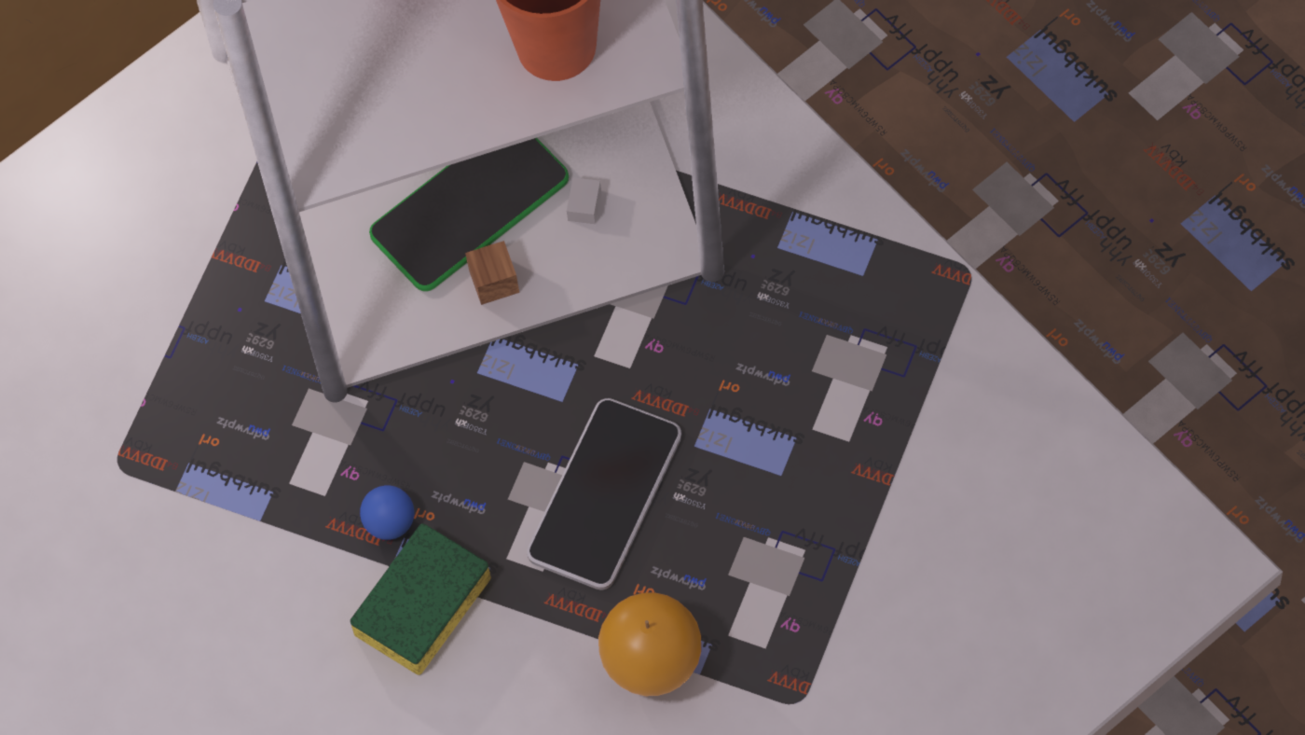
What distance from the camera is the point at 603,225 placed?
3344 mm

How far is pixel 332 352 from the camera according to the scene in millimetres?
3226

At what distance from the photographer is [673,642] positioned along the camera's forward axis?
3.136 metres

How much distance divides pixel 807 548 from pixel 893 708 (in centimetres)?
13.9

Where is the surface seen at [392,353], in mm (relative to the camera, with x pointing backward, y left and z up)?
(-3308, 195, 11)

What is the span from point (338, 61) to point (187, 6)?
59.1cm

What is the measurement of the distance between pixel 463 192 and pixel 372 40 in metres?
0.287

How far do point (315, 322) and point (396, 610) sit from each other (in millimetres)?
218

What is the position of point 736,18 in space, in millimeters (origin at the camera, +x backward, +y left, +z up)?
(-4162, -80, 330)

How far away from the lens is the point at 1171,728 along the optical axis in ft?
12.607

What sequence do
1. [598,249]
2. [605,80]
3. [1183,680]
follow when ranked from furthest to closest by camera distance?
1. [1183,680]
2. [598,249]
3. [605,80]

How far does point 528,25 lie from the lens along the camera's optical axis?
117.24 inches

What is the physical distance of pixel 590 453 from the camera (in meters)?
3.262

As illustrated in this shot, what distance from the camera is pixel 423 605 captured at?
3195 millimetres

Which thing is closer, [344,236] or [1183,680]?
[344,236]

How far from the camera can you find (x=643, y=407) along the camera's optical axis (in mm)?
3284

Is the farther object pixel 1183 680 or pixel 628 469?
pixel 1183 680
